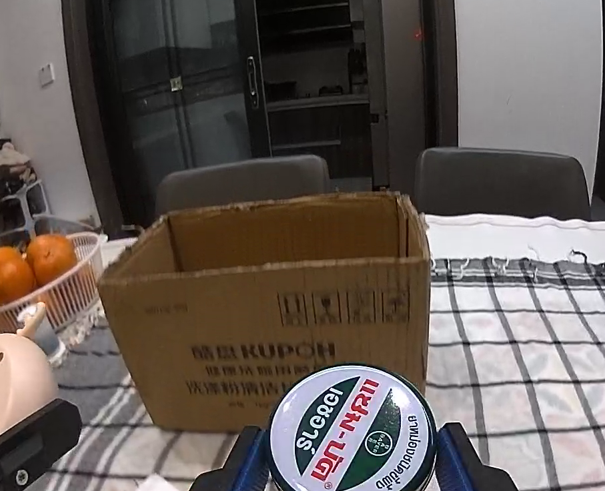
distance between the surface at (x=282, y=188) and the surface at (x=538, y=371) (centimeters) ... 57
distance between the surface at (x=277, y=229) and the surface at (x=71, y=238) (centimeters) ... 52
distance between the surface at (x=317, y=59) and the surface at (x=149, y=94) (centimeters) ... 225
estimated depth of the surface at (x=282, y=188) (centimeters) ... 78
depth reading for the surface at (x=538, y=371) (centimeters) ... 33
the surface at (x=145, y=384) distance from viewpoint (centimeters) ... 30
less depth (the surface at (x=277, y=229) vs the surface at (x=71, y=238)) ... surface at (x=277, y=229)
